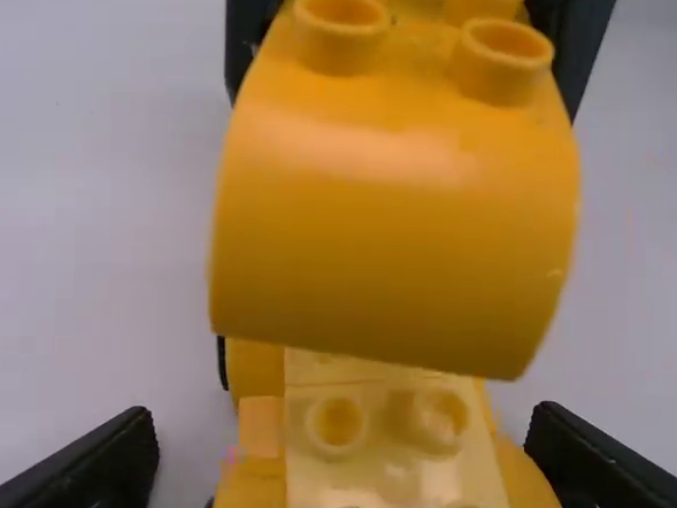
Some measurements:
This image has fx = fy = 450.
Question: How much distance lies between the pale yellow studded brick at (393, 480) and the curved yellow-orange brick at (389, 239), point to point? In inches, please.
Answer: 1.6 in

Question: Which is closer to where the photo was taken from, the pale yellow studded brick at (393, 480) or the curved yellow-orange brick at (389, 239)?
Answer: the curved yellow-orange brick

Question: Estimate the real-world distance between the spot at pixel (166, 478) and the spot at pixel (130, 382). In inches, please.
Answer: 1.0 in

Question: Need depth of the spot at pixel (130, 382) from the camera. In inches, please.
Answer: 4.3 in

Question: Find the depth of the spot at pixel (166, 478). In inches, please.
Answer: 3.8 in

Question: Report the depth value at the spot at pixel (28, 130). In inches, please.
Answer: 6.6 in

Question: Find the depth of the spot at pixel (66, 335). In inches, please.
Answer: 4.6 in

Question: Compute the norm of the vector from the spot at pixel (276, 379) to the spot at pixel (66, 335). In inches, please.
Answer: 2.7 in

